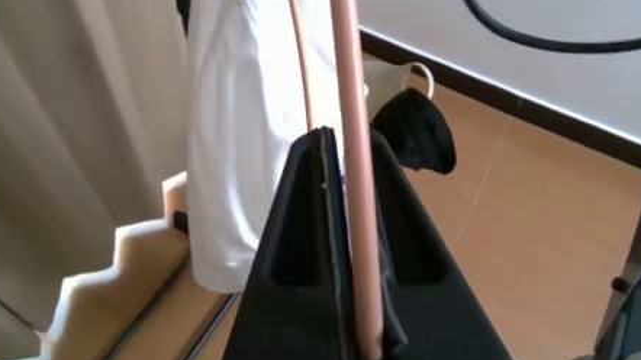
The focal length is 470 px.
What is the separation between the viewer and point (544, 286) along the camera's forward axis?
1281 mm

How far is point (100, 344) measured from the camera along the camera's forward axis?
43.78 inches

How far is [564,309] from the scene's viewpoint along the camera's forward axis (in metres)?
1.250

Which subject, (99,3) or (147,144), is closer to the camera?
(99,3)

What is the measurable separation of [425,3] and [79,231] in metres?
1.168

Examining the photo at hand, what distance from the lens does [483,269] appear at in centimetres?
129.6

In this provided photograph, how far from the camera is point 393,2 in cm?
150.0

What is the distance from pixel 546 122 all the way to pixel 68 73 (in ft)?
4.603

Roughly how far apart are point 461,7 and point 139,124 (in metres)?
0.987

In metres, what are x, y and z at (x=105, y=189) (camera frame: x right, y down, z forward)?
(-0.493, 0.021, 1.052)

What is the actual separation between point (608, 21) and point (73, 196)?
1.380 metres

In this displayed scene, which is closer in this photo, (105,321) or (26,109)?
(26,109)

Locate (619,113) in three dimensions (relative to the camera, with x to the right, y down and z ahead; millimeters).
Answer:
(897, -199, 1431)

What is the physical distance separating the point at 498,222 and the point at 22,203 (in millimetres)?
1195

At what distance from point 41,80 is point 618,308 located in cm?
83.4

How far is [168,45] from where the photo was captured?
38.93 inches

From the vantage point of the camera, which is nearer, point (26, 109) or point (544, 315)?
point (26, 109)

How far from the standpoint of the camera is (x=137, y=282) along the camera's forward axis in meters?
1.206

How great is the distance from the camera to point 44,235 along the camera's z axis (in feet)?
3.166

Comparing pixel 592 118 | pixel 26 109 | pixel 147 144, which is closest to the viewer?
pixel 26 109

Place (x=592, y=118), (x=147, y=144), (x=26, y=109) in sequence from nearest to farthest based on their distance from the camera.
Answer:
1. (x=26, y=109)
2. (x=147, y=144)
3. (x=592, y=118)

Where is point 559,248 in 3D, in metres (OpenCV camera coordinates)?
(0.668, 0.192, 1.349)

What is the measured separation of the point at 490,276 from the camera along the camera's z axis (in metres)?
1.283
